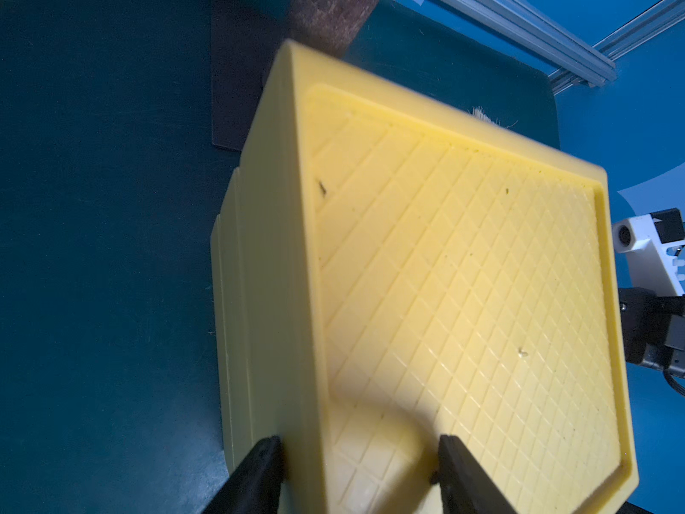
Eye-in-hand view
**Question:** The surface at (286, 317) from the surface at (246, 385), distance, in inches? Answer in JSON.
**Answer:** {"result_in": 2.3}

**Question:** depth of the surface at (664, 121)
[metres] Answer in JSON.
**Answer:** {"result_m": 0.492}

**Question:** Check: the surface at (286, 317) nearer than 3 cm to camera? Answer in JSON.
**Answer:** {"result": false}

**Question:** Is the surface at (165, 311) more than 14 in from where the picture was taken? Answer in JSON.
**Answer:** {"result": false}

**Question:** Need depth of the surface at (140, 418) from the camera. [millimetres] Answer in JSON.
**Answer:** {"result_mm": 235}

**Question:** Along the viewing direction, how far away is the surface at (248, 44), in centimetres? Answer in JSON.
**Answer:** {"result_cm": 29.8}

